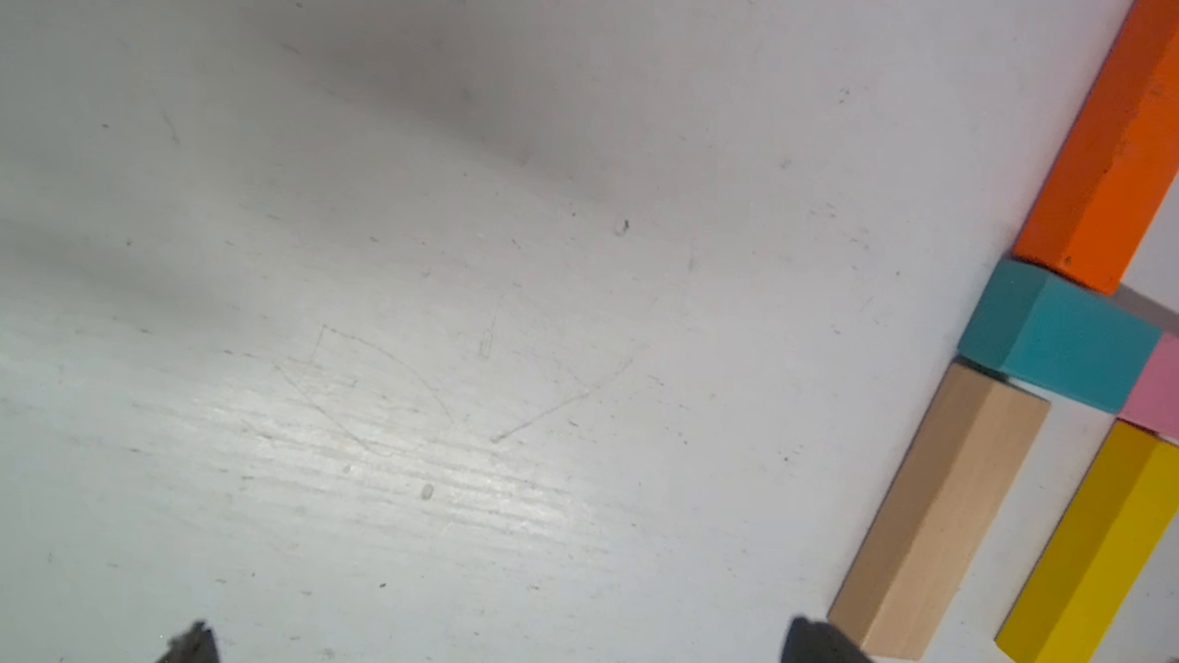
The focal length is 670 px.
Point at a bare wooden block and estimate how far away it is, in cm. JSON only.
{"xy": [935, 506], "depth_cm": 19.8}
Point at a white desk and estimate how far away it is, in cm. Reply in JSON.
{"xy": [397, 209], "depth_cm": 14.2}
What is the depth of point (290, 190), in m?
0.136
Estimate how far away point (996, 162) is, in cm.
18.3
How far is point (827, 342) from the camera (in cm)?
18.4
